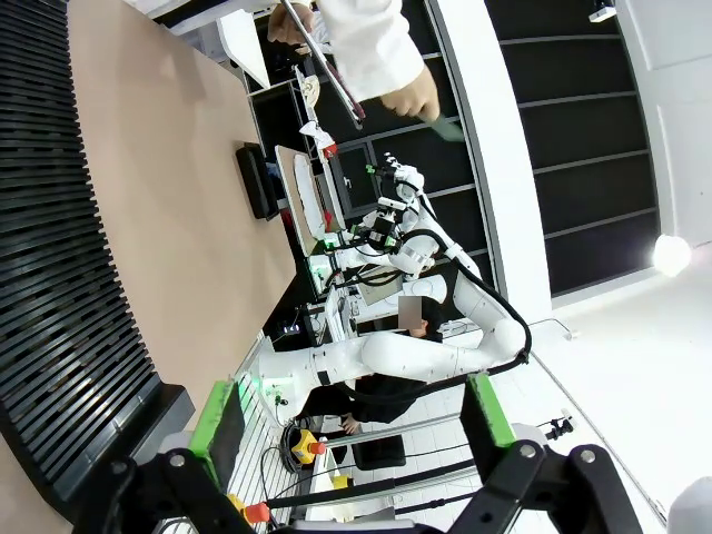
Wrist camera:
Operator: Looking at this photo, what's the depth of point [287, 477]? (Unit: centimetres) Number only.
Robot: 101.9
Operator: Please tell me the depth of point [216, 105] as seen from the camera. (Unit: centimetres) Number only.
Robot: 77.4
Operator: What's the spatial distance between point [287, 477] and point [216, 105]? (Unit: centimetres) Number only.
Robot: 96.7
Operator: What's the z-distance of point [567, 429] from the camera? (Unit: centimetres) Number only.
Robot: 69.9
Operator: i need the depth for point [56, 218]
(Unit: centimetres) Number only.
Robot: 25.4
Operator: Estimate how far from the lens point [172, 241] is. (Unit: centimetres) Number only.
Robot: 49.5
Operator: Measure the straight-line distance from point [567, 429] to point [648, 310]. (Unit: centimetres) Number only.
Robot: 491.2
